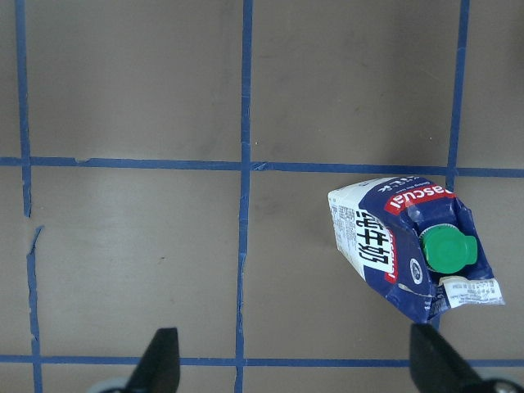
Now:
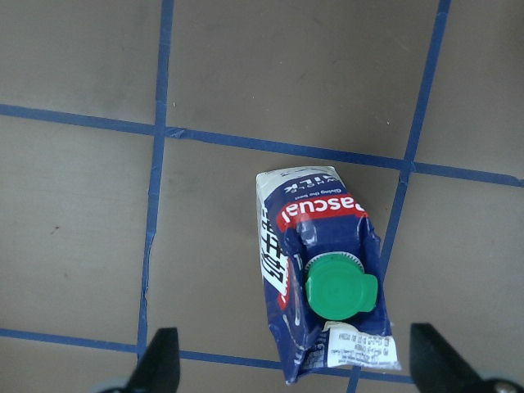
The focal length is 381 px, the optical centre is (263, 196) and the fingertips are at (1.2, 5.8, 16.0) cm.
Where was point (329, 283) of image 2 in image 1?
[441, 246]
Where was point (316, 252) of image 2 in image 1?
[425, 226]
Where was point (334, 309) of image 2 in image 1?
[448, 265]
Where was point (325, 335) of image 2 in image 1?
[441, 288]
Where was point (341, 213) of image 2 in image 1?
[436, 197]
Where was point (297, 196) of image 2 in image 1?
[397, 191]
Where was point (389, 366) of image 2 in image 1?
[496, 301]
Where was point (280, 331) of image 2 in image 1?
[398, 296]
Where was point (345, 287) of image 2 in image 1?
[453, 248]
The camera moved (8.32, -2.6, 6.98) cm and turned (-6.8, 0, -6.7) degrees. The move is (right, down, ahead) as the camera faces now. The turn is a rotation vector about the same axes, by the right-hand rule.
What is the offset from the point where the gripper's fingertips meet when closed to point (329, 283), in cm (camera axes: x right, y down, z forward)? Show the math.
In image 1: (441, 246)
Lens distortion: small
Without the rotation = (441, 246) rotated by (6.8, 0, 6.7) degrees = (435, 221)
Parallax in x = 435 − 329 = 106 px
Pixels from centre = 435 − 263 = 172 px
Depth = (focal length × move right − pixels from centre × move ahead) / parallax = (381 × 8.32 − 172 × 6.98) / 106 = (3169.92 − 1200.56) / 106 = 1969.36 / 106 = 18.6 cm
Right of the camera = (x − centre x) × depth / focal length = (329 − 263) × 18.6 / 381 = 3.2 cm
Down from the camera = (y − centre y) × depth / focal length = (283 − 196) × 18.6 / 381 = 4.2 cm
From the fingertips = (right, down, depth) − fingertips = (3.2, 4.2, 18.6) − (1.2, 5.8, 16.0) = (2.0, -1.6, 2.6) cm
Between the fingers? no
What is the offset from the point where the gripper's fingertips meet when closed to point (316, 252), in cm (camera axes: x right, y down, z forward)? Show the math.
In image 1: (425, 226)
Lens distortion: small
Without the rotation = (425, 226) rotated by (6.8, 0, 6.7) degrees = (422, 199)
Parallax in x = 422 − 316 = 106 px
Pixels from centre = 422 − 263 = 159 px
Depth = (focal length × move right − pixels from centre × move ahead) / parallax = (381 × 8.32 − 159 × 6.98) / 106 = (3169.92 − 1109.82) / 106 = 2060.1 / 106 = 19.4 cm
Right of the camera = (x − centre x) × depth / focal length = (316 − 263) × 19.4 / 381 = 2.7 cm
Down from the camera = (y − centre y) × depth / focal length = (252 − 196) × 19.4 / 381 = 2.9 cm
From the fingertips = (right, down, depth) − fingertips = (2.7, 2.9, 19.4) − (1.2, 5.8, 16.0) = (1.5, -2.9, 3.4) cm
Between the fingers? no
